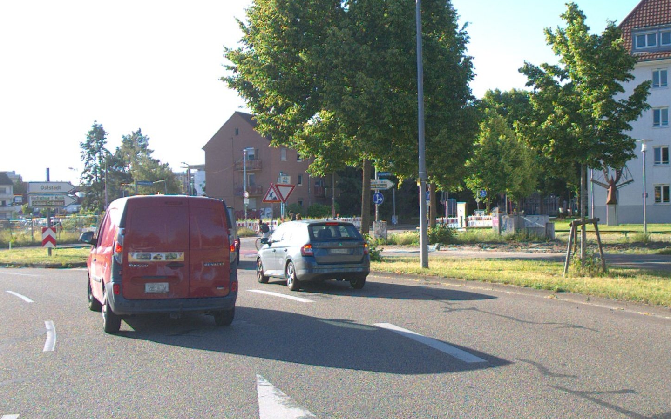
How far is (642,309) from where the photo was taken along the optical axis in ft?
37.9

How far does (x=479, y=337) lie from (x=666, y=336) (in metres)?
2.29

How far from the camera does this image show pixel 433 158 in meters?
23.2

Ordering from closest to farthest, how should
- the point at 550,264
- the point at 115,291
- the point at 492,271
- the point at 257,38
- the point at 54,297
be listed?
the point at 115,291 < the point at 54,297 < the point at 492,271 < the point at 550,264 < the point at 257,38

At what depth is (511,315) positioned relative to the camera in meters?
10.9

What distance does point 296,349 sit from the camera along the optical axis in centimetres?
863

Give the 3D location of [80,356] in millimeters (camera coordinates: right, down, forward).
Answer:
(-2776, 1538, 8349)

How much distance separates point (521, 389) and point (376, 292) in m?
8.14

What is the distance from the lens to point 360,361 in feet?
26.0

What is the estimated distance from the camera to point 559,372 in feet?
23.3

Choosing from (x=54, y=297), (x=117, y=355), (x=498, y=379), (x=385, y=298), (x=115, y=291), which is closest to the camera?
(x=498, y=379)

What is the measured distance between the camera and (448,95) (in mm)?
23390

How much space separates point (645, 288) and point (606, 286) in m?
0.67

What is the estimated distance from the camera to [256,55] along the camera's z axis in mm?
24745

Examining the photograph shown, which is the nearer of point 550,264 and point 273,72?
point 550,264

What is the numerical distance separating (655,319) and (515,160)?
63872mm

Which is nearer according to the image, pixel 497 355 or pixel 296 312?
pixel 497 355

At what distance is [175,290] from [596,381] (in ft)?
17.2

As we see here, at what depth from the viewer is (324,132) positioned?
27.6m

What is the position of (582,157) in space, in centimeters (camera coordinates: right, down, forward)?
(537, -108, 1610)

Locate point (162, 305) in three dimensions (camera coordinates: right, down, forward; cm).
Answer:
(-215, 114, 946)

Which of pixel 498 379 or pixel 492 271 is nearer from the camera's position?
pixel 498 379

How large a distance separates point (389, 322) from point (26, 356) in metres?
4.63
